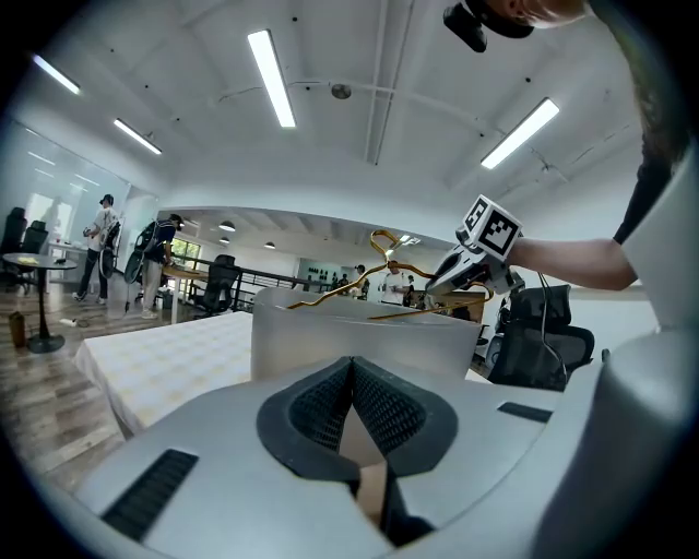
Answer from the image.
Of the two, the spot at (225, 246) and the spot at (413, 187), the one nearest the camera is the spot at (413, 187).
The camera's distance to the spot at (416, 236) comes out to 343 centimeters.
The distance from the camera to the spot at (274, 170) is 327 centimeters.
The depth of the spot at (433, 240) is 343 centimeters.
